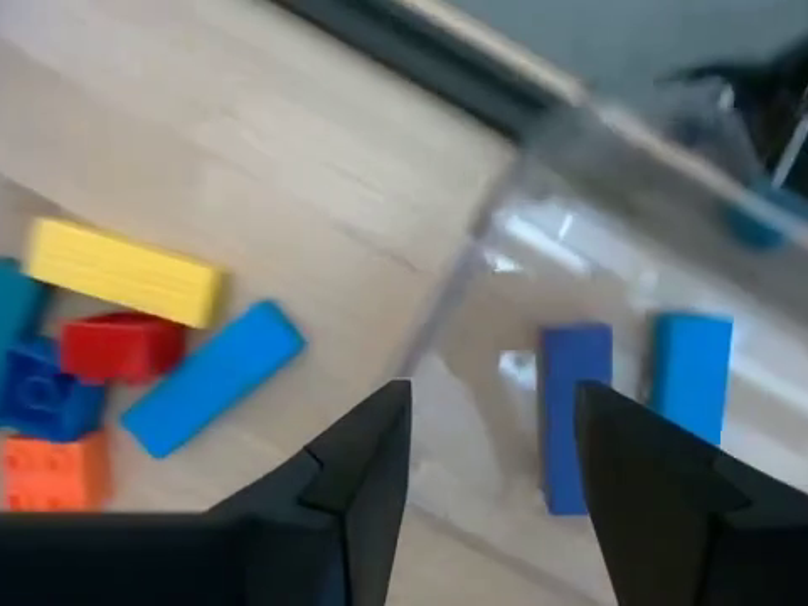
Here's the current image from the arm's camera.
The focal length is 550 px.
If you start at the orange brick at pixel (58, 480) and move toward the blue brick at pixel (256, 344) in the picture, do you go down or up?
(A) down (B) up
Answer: B
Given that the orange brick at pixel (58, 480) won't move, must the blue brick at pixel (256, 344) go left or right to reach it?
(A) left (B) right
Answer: A
